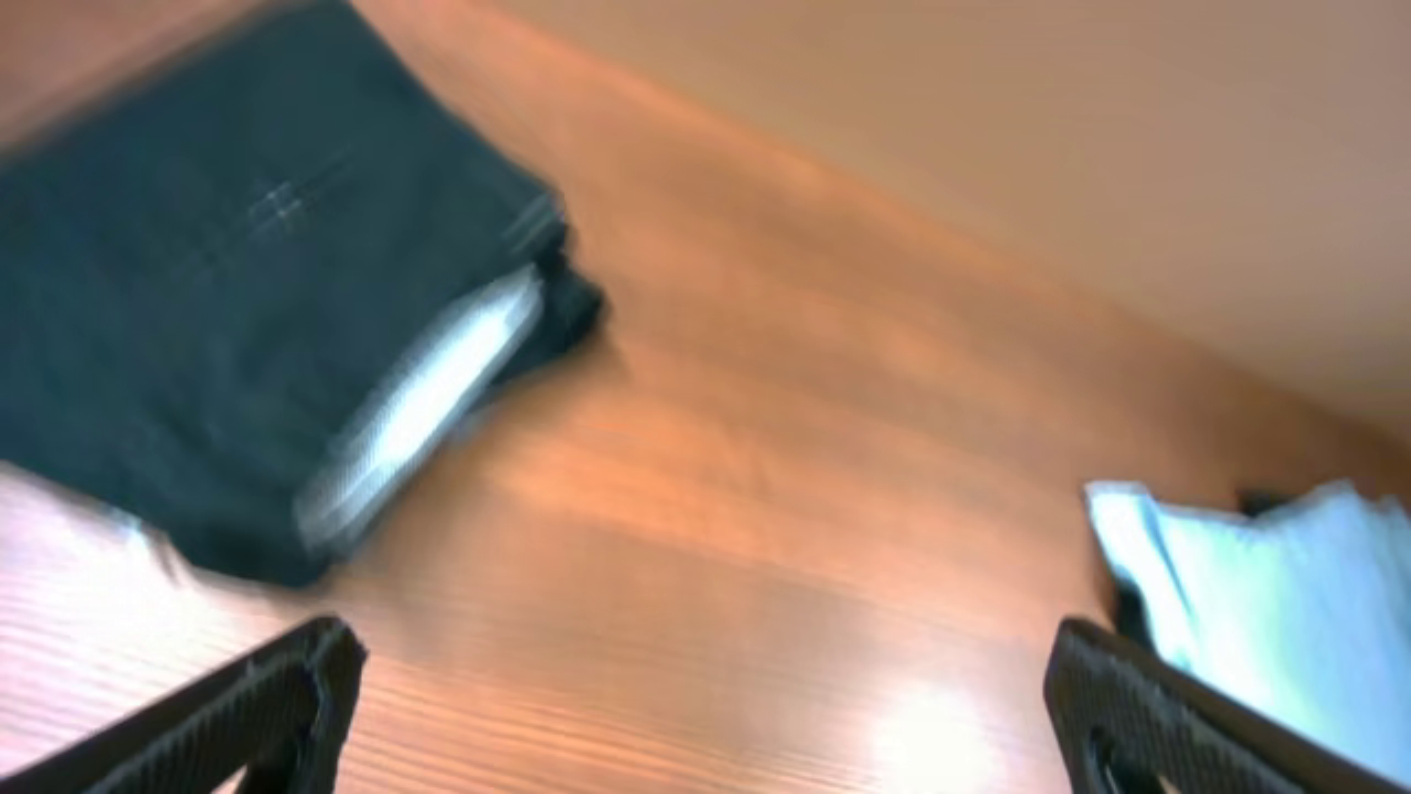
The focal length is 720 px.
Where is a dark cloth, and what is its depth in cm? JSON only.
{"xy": [256, 219], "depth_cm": 34.3}
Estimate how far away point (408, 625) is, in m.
0.43
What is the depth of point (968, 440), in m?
0.64
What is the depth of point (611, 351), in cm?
53.1
